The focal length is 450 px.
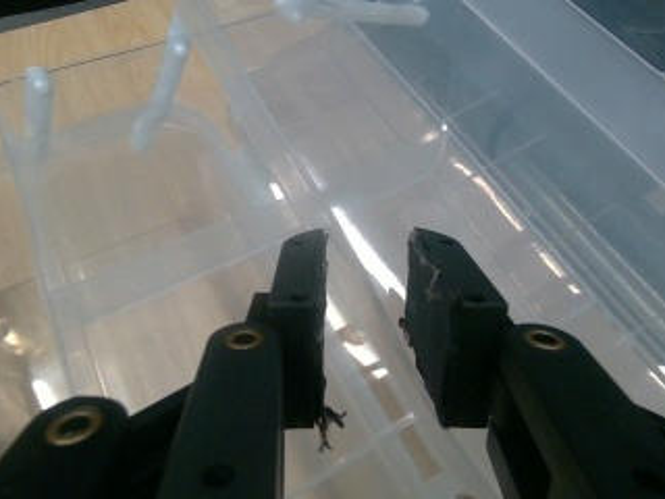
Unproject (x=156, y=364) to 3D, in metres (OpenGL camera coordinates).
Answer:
(-0.106, -0.069, -0.267)

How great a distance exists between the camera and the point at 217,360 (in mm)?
67

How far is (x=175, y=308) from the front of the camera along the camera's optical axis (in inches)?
11.25

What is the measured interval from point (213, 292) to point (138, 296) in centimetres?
4.7

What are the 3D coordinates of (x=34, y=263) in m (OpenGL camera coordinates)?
(-0.197, -0.009, -0.291)

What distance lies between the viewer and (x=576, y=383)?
0.06 meters

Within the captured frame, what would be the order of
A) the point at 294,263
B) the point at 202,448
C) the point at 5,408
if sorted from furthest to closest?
the point at 5,408
the point at 294,263
the point at 202,448

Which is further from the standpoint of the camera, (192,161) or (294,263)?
(192,161)

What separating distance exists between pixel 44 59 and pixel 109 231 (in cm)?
19.5

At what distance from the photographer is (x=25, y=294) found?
0.922 feet

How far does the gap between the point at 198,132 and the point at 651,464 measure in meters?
0.36

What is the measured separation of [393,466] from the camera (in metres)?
0.26

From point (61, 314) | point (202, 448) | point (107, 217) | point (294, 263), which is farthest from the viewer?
point (107, 217)

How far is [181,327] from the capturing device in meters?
0.28

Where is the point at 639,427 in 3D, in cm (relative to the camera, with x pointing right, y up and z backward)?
(3.8, -2.2, -5.6)

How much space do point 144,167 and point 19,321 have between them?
5.32 inches

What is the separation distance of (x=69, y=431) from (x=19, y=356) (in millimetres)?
259

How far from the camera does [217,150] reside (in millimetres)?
351

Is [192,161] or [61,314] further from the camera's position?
[192,161]

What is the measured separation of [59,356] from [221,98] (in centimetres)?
23.3

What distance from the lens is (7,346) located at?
26.4 cm

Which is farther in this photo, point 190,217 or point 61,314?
point 190,217

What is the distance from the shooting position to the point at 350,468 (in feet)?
0.84
